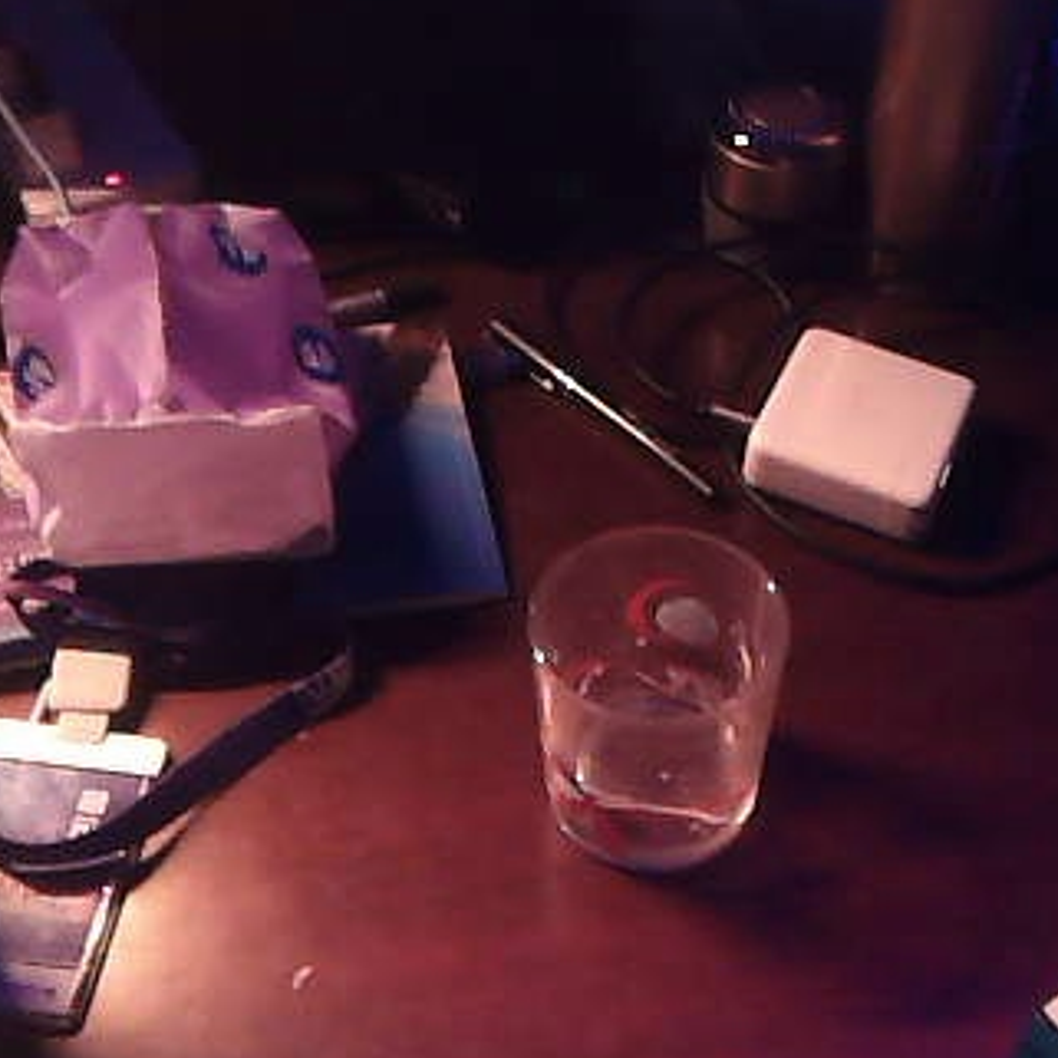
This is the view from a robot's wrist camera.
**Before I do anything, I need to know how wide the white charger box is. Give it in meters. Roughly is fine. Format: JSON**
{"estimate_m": 0.08}

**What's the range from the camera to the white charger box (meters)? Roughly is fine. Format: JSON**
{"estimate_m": 0.60}

